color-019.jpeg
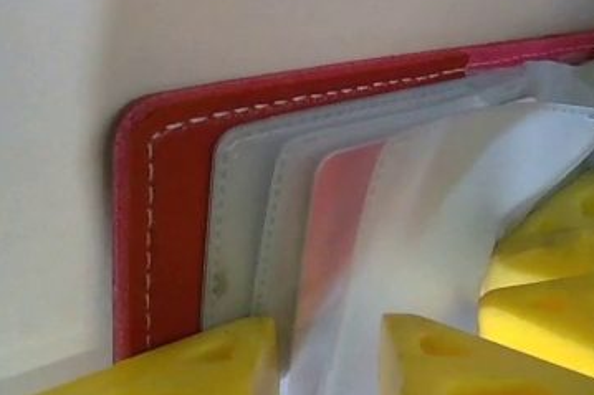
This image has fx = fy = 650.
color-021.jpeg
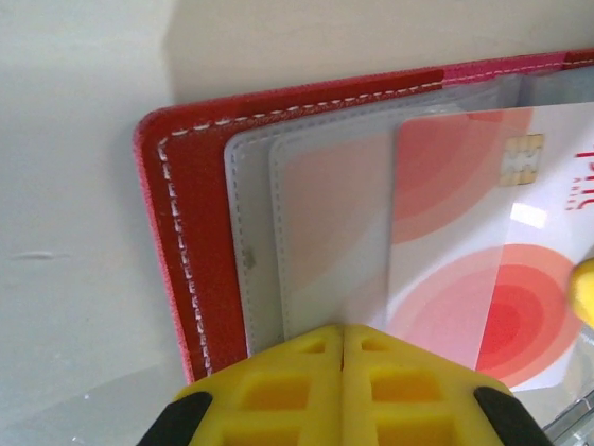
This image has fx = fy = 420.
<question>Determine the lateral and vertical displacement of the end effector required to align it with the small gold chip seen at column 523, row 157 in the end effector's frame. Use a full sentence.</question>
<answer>Aiming the tool tip at the small gold chip seen at column 523, row 157 without moving forward requires 44 millimeters right and 35 millimeters up.</answer>
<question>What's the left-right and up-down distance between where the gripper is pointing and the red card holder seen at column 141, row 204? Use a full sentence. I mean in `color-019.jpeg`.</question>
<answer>The lateral and vertical move bringing the gripper in line with the red card holder seen at column 141, row 204 is 21 millimeters left and 30 millimeters up.</answer>
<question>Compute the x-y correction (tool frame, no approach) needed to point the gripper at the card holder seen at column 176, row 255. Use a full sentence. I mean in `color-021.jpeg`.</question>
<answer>Aiming the tool tip at the card holder seen at column 176, row 255 without moving forward requires 27 millimeters left and 33 millimeters up.</answer>
